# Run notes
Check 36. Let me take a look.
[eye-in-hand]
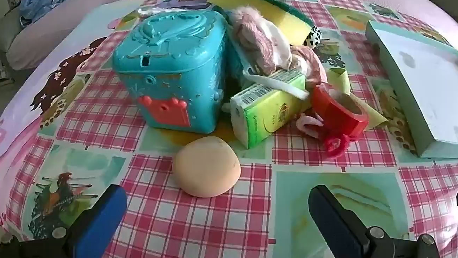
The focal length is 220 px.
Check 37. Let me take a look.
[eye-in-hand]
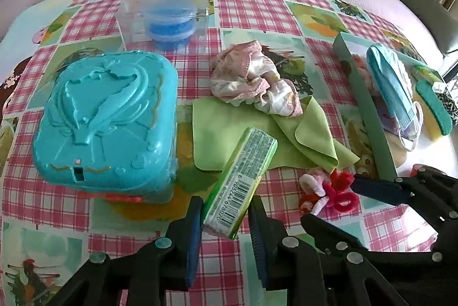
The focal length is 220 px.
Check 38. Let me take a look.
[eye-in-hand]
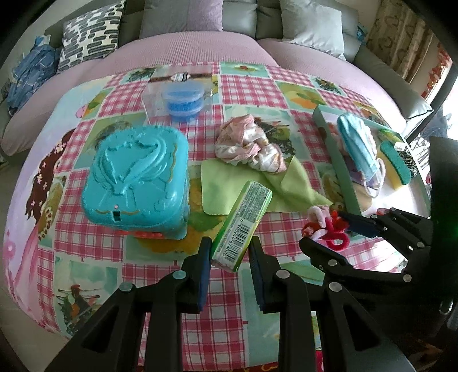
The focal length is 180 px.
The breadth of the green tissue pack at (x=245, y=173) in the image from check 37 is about two centimetres.
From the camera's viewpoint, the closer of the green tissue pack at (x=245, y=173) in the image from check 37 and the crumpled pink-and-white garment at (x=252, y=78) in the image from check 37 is the green tissue pack.
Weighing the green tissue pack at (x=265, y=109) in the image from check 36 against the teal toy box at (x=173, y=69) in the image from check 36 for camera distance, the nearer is the teal toy box.
